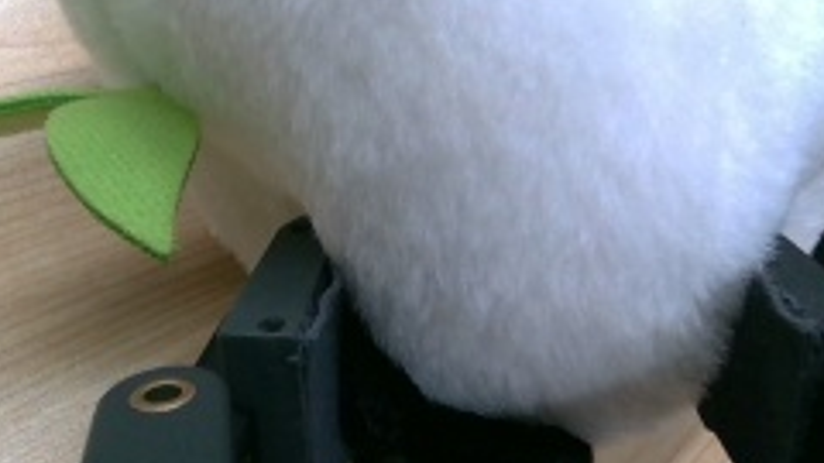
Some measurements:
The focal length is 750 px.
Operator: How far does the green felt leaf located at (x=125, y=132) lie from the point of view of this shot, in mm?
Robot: I'd estimate 90mm.
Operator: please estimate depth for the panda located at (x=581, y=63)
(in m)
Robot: Depth: 0.073m.
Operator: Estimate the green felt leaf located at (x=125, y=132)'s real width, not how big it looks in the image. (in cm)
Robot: Just about 1.6cm.
